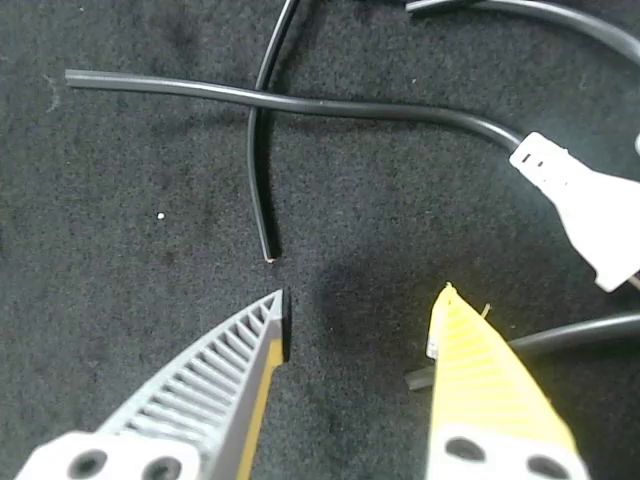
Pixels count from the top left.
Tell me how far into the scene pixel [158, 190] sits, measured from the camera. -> 0.149 m.
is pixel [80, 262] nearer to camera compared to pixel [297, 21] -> No.
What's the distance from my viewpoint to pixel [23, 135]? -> 0.165 m.
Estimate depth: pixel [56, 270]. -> 0.161 m.
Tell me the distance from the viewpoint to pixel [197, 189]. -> 0.145 m.
